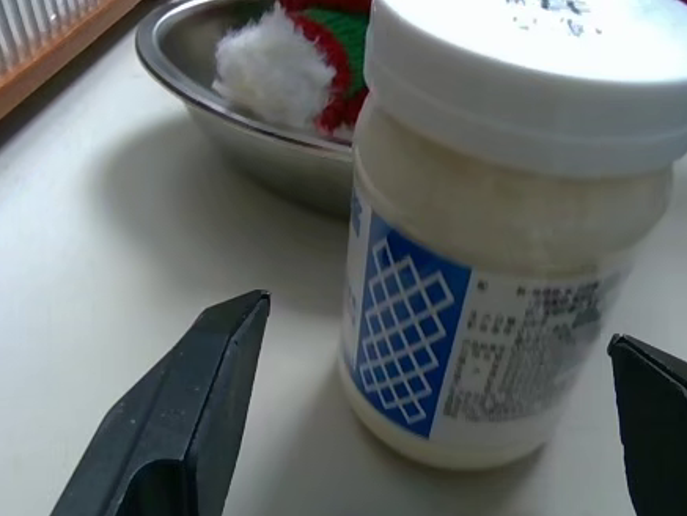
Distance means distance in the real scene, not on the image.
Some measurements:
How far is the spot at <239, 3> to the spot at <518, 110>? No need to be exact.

9 inches

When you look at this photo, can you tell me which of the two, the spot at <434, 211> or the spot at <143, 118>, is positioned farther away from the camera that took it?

the spot at <143, 118>

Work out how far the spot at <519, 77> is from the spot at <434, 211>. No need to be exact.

1 inch

